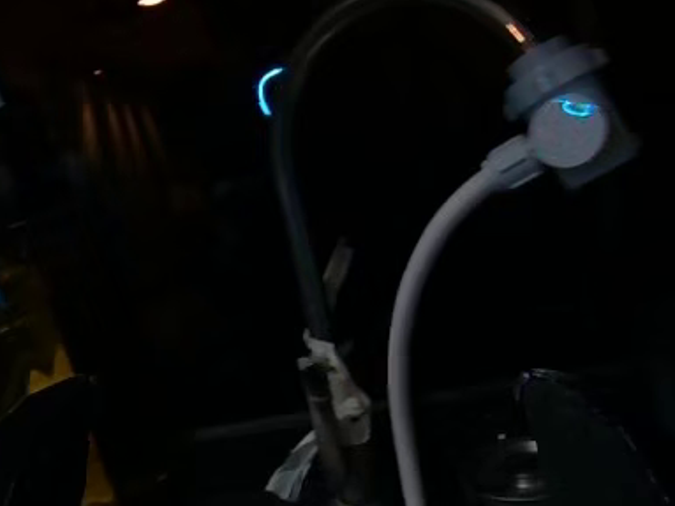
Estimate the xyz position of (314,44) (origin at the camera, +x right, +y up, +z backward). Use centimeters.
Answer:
(-1.2, 10.4, -36.6)

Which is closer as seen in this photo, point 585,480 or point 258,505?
point 585,480

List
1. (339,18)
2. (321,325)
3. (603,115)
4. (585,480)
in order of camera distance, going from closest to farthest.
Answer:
(585,480) < (603,115) < (339,18) < (321,325)

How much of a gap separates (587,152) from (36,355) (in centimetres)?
36.4

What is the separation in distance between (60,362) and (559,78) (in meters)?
0.353

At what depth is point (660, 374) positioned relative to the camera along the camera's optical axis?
0.450 metres

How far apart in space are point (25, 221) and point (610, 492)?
49.0 centimetres

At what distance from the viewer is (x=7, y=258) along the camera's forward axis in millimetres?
463

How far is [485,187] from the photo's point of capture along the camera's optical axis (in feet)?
1.059

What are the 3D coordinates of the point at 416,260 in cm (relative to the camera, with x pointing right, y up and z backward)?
(3.8, -0.4, -35.8)

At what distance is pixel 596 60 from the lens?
0.273 meters

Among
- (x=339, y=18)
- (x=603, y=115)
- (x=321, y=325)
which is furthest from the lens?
(x=321, y=325)

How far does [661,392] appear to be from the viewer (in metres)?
0.449

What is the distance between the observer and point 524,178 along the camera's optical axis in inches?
11.74

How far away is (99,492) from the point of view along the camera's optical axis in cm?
47.2

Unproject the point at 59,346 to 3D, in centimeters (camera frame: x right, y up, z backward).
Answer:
(-18.7, -6.2, -46.2)

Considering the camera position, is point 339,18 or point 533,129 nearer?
point 533,129

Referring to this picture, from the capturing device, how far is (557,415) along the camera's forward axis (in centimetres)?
9.7

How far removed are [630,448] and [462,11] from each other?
25.3 cm

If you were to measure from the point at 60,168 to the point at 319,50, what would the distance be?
232mm

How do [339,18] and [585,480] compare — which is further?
[339,18]

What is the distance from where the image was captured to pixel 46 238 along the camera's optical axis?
0.497 m

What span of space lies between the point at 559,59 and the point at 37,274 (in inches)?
13.88
